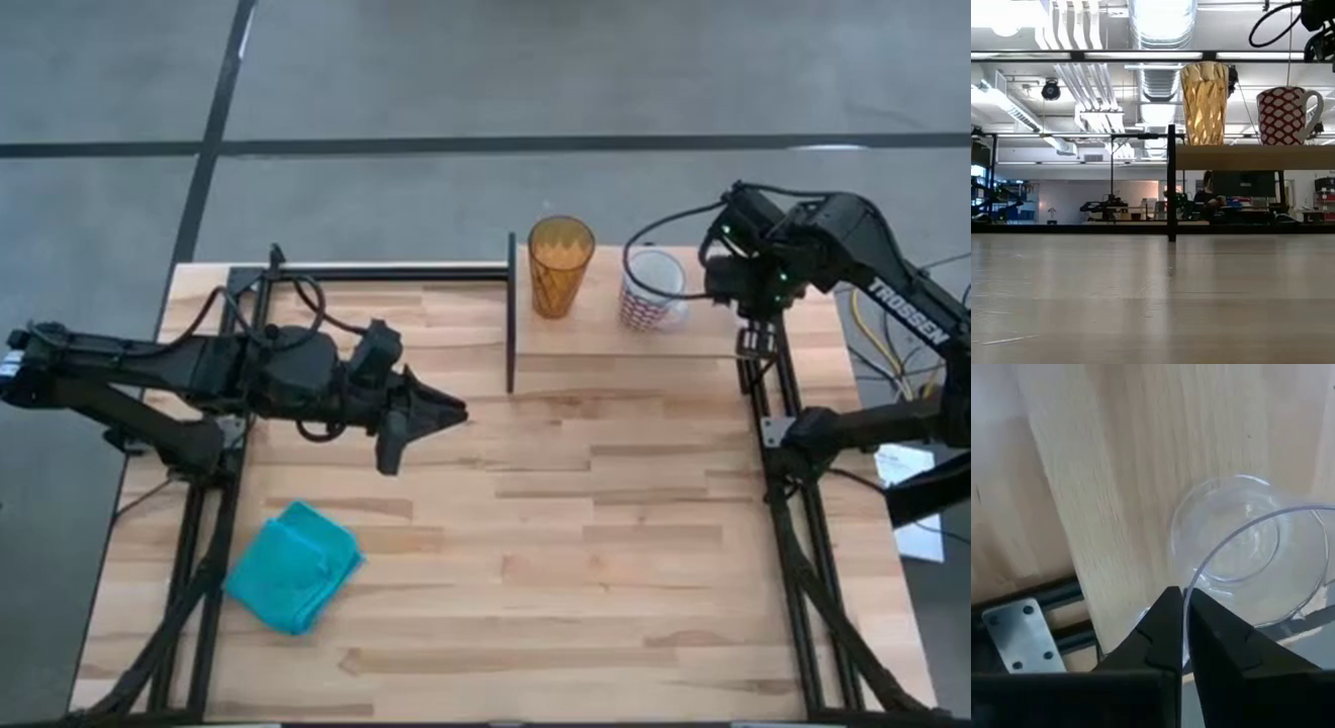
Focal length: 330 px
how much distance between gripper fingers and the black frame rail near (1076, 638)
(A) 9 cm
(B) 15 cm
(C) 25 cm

(C)

